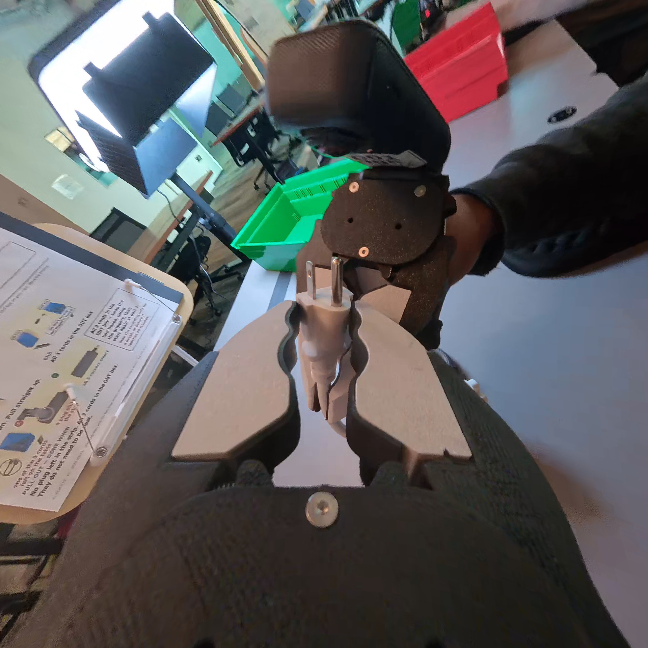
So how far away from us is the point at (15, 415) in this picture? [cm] 30.3 cm, roughly.
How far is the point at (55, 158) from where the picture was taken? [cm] Depth: 372.6 cm.
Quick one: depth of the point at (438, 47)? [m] About 0.629 m.
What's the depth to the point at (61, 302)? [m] Its depth is about 0.361 m.
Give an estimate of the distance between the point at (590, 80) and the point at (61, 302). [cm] Roughly 84.3 cm in a straight line.
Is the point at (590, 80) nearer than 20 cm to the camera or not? No.
